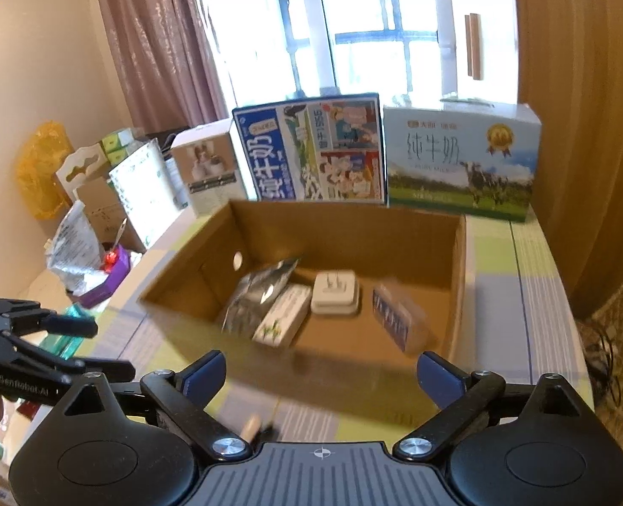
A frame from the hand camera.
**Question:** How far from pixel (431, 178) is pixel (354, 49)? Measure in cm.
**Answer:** 262.8 cm

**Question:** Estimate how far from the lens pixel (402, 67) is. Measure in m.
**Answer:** 2.497 m

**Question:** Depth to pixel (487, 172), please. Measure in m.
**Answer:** 0.474 m

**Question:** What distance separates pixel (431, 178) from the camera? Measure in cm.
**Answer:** 53.2 cm

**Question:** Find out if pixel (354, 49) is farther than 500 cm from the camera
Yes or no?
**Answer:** no

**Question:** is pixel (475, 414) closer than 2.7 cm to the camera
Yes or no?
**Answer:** no

